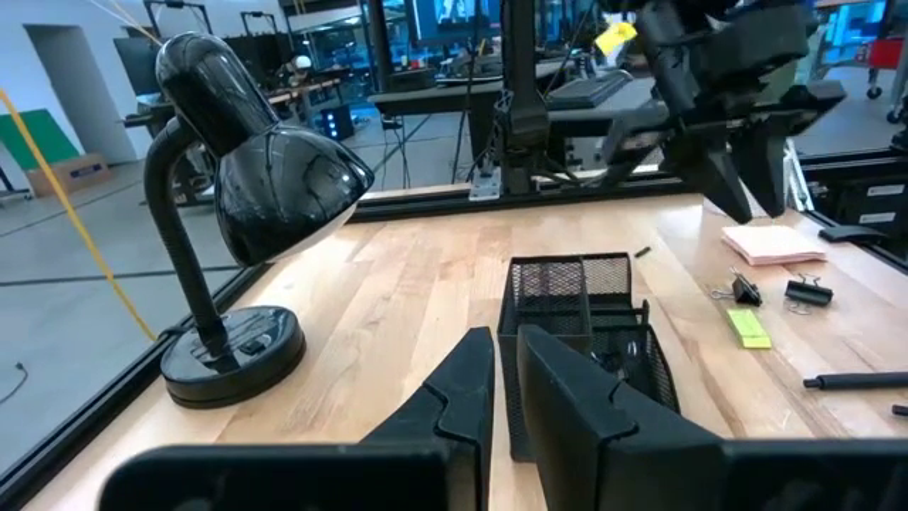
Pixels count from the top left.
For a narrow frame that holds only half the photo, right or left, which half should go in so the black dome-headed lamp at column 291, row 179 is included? left
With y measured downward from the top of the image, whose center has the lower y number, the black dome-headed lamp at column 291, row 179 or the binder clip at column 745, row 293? the black dome-headed lamp
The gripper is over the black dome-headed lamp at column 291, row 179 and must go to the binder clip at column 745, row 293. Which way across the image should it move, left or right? right
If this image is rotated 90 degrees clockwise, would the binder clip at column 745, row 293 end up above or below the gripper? below
